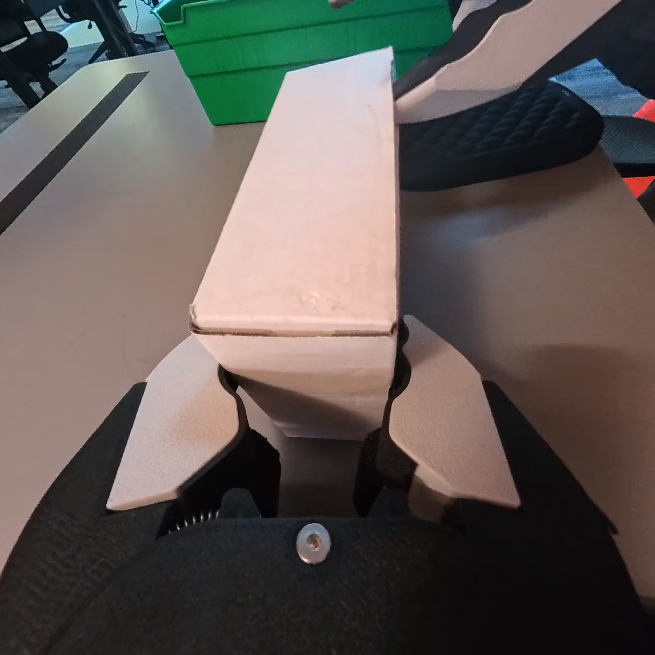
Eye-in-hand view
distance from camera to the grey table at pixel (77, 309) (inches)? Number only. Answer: 9.0
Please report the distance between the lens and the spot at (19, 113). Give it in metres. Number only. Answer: 2.638
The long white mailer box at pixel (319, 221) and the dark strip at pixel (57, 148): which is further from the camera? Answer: dark strip
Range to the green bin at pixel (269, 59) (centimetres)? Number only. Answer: 30.6
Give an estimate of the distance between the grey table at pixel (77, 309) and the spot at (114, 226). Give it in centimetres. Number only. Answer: 10.0
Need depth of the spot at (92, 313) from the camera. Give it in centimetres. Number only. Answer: 22.4
